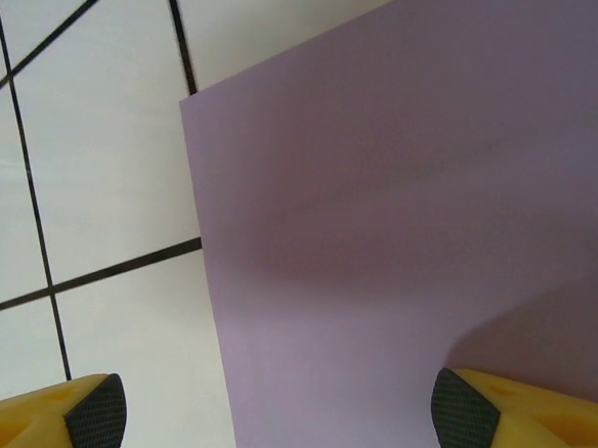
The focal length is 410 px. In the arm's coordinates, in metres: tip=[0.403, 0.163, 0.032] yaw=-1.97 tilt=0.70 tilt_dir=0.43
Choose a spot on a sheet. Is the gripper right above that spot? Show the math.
Sheet: pixel (382, 199)
Going straight down, the gripper lands at: (318, 367)
Offset right in the picture: about 0.019 m
Offset up in the picture: about 0.044 m
Picture right, in the arm's axes = (cos(yaw), sin(yaw)) = (cos(-1.97), sin(-1.97)) = (-0.389, -0.921)
Picture up, in the arm's axes = (-sin(yaw), cos(yaw)) = (0.921, -0.389)
Move = offset right * picture right + offset up * picture up = 0.019 * (-0.389, -0.921) + 0.044 * (0.921, -0.389) = (0.033, -0.035) m
New position = tip + move = (0.403, 0.163) + (0.033, -0.035) = (0.436, 0.128) m
Length of the move = sqrt(0.033^2 + (-0.035)^2) = 0.048 m
Lined up (within 0.02 m)? 0.048 >= 0.02, so no
